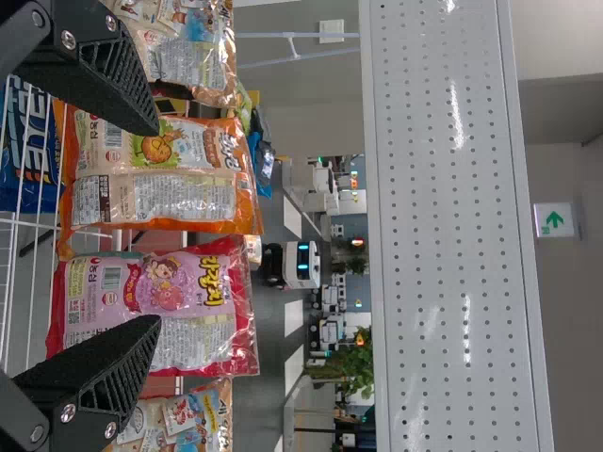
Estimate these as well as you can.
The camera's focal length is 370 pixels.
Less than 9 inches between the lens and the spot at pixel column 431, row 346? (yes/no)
No.
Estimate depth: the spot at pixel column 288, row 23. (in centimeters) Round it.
Approximately 185 centimeters.
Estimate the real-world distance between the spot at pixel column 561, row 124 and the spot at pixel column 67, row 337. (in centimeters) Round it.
Approximately 238 centimeters.
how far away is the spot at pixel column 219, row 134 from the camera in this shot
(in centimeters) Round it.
Approximately 48 centimeters.
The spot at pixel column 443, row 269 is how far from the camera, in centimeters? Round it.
Approximately 44 centimeters.
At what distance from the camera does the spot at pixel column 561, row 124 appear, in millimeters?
Approximately 1986 millimeters.
